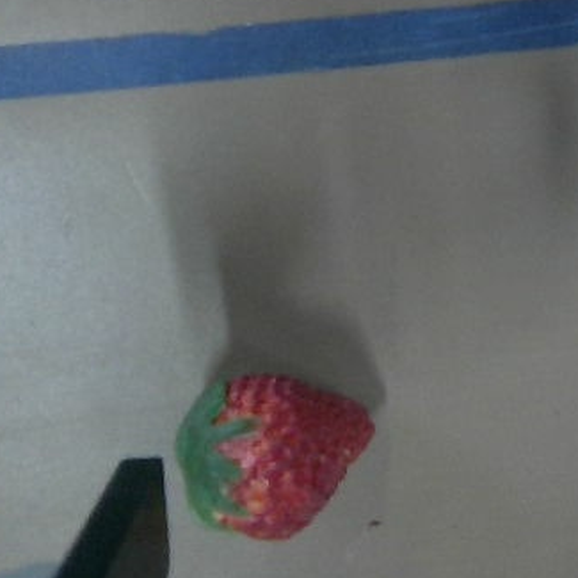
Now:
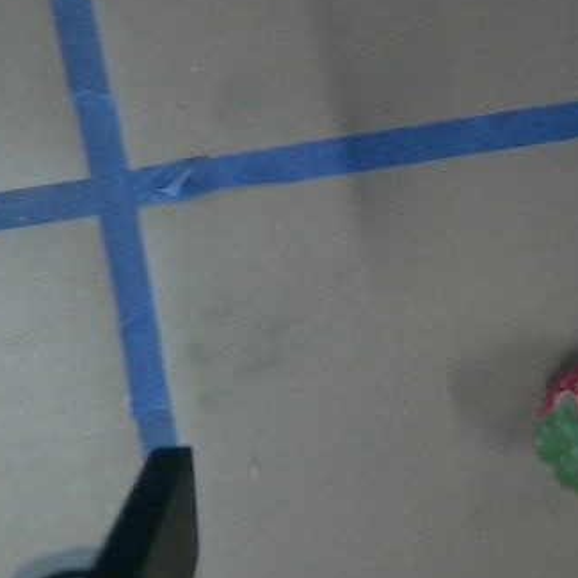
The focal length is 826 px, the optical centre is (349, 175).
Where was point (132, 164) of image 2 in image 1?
out of view
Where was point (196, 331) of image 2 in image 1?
out of view
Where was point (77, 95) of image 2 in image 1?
out of view
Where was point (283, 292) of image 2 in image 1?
out of view
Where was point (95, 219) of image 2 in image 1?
out of view
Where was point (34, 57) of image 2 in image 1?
out of view
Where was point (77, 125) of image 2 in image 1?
out of view
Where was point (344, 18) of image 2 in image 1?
out of view
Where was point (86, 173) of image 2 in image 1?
out of view
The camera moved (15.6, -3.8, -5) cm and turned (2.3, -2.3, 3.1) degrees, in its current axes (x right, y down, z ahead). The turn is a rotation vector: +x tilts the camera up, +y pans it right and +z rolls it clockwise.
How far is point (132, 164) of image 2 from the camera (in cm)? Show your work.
Same point in image 1: out of view, so can't triangulate
Depth ≈ 21.2 cm
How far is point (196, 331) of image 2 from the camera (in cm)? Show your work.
Same point in image 1: out of view, so can't triangulate
Depth ≈ 22.3 cm
